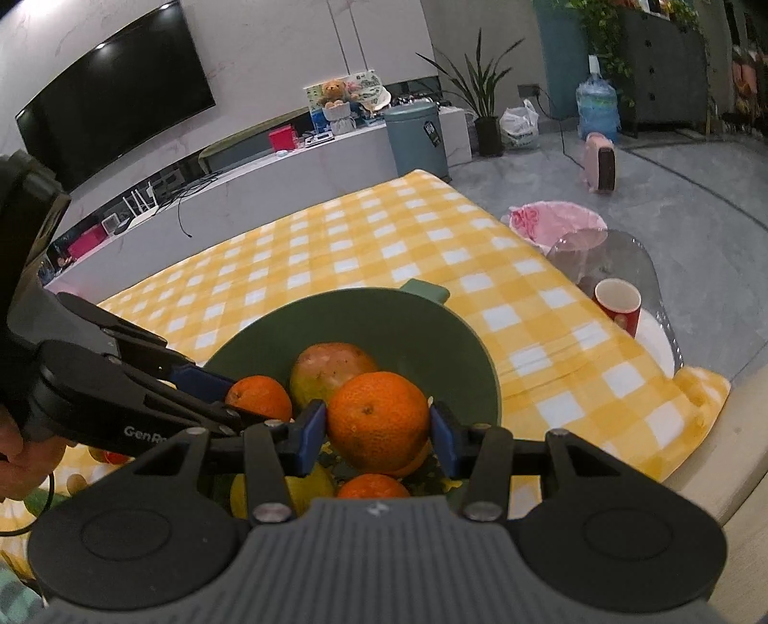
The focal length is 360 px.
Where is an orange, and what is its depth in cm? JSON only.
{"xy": [377, 414], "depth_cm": 12.8}
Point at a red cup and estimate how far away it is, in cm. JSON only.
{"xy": [617, 297], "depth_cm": 47.8}
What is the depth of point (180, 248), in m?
1.684
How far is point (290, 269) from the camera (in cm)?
47.2
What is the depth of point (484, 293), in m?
0.339
